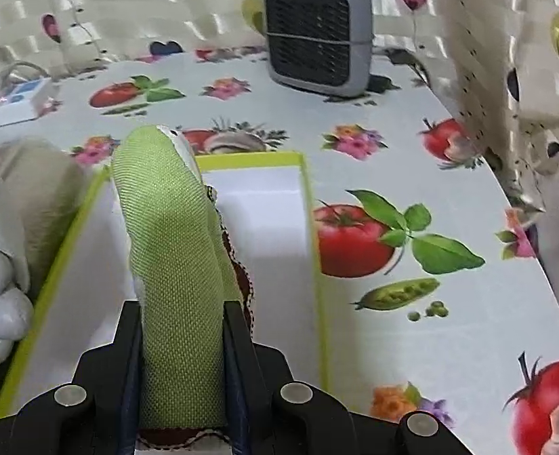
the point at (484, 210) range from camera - 0.286 meters
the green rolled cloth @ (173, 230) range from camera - 0.115 meters
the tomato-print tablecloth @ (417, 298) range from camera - 0.241 meters
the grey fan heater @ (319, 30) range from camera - 0.374 meters
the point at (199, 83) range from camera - 0.472 meters
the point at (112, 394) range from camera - 0.075 meters
